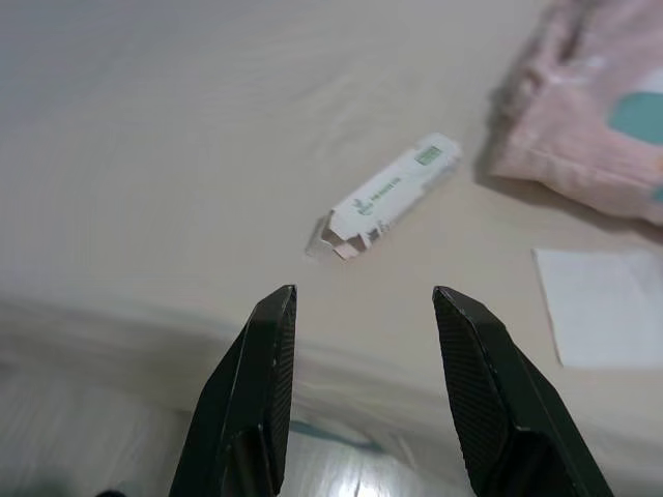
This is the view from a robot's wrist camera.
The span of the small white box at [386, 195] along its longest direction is 162 mm.
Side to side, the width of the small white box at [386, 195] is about 42 mm.
